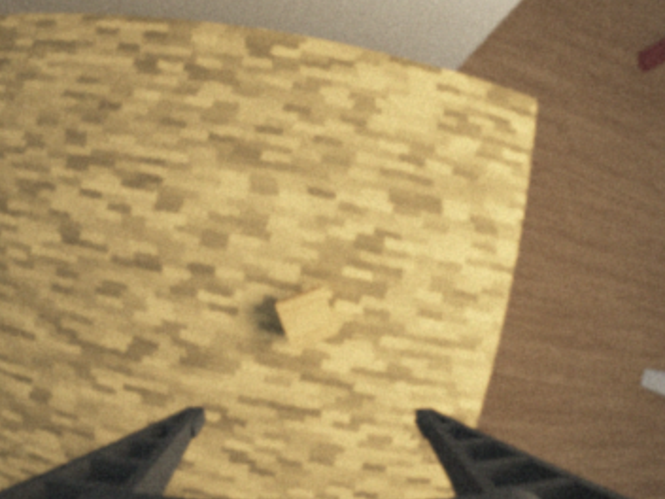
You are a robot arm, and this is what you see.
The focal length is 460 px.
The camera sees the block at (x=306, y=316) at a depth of 433 millimetres.
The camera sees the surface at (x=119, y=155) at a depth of 463 millimetres.
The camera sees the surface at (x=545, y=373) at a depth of 1342 millimetres.
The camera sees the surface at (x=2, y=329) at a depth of 449 millimetres.
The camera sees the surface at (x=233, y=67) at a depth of 474 millimetres.
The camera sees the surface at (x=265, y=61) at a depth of 477 millimetres.
